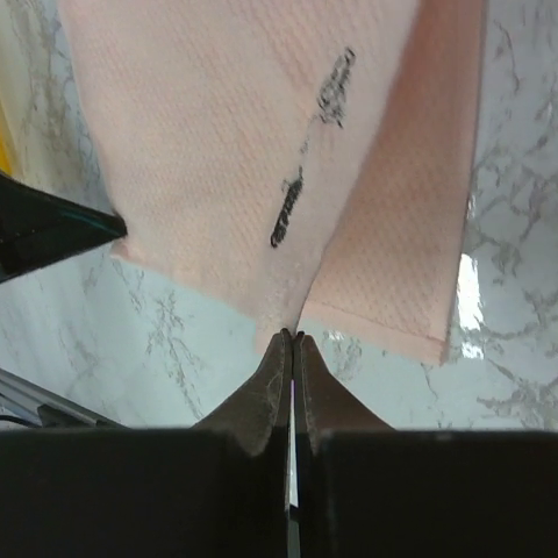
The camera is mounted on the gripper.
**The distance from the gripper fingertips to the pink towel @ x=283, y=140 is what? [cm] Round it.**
11 centimetres.

